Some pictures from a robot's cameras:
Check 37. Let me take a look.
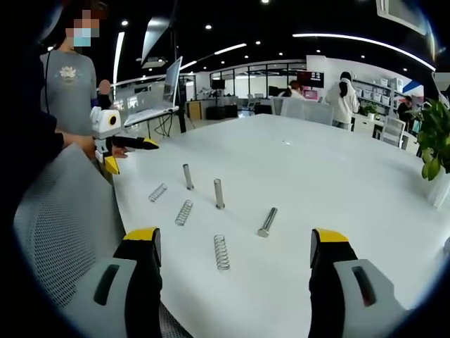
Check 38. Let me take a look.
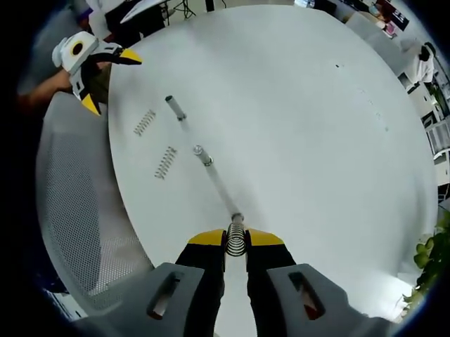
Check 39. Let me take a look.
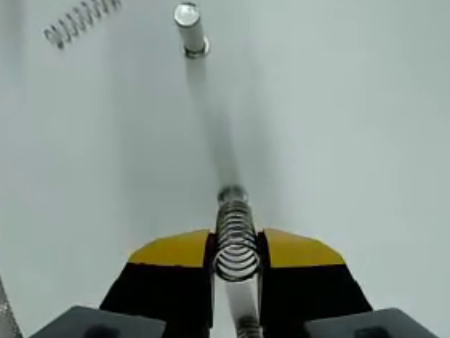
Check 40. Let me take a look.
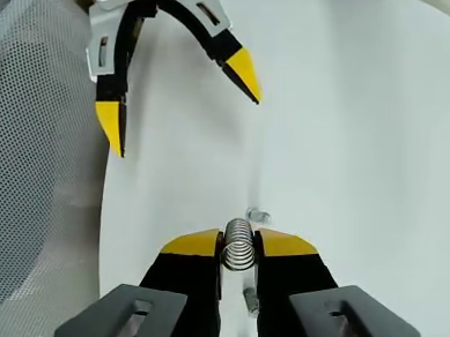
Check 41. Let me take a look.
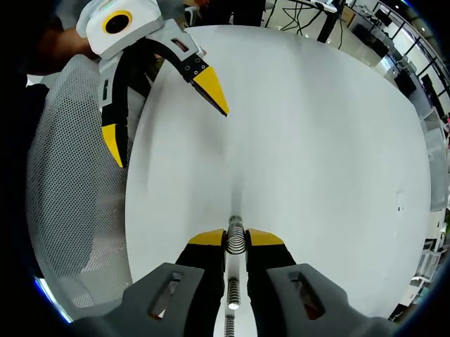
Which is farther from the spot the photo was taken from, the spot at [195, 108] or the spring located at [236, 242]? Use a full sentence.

Of the spot at [195, 108] and the spring located at [236, 242], the one sitting further away is the spot at [195, 108].

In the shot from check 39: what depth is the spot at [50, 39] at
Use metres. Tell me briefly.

The spot at [50, 39] sits 0.19 meters from the camera.

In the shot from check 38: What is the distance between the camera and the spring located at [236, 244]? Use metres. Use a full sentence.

The picture puts the spring located at [236, 244] at a depth of 0.10 meters.

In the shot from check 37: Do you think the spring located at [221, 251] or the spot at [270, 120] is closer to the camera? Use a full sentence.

Out of the spring located at [221, 251] and the spot at [270, 120], closest to the camera is the spring located at [221, 251].

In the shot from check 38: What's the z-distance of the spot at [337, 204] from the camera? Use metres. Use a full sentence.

The spot at [337, 204] lies at roughly 0.19 meters from the camera.

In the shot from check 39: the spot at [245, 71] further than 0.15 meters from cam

yep

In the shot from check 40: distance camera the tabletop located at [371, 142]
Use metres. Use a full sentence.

The depth at the tabletop located at [371, 142] is 0.29 meters.

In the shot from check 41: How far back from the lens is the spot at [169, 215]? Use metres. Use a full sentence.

The camera sees the spot at [169, 215] at a depth of 0.18 meters.

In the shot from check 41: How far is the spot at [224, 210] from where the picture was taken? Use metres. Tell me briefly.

The spot at [224, 210] sits 0.18 meters from the camera.

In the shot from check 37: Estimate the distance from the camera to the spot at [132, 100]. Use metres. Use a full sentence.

Along the camera's viewing axis, the spot at [132, 100] is 3.95 meters out.

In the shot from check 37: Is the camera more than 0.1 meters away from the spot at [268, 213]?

yep

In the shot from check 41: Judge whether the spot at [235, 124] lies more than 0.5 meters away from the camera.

nope

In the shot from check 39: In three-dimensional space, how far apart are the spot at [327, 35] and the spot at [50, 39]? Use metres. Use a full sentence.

Measured point to point, the spot at [327, 35] and the spot at [50, 39] are 0.18 meters apart.

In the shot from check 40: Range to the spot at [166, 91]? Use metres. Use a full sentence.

The spot at [166, 91] has a depth from the camera of 0.28 meters.

